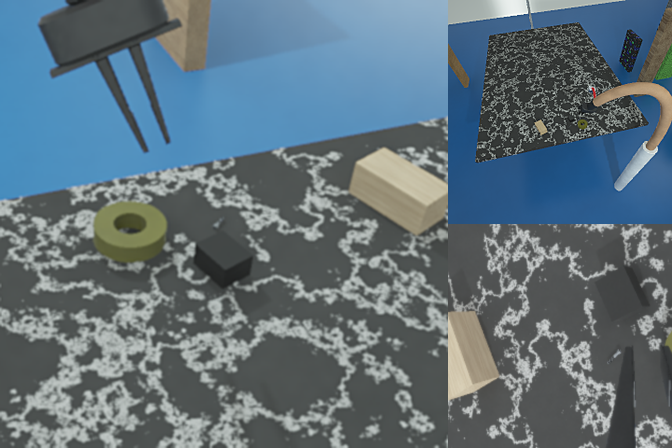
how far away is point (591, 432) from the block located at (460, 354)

17.5 cm

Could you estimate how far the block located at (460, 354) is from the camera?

37.9 cm

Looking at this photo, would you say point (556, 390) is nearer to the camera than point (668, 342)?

no

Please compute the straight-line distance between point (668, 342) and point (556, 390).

14.9 cm

